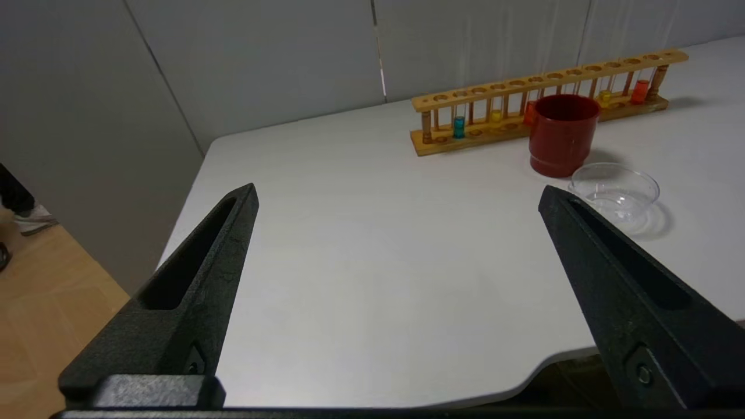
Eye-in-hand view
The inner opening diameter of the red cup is 7.4 cm.
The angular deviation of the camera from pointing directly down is 48 degrees.
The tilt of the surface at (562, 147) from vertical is 0 degrees.
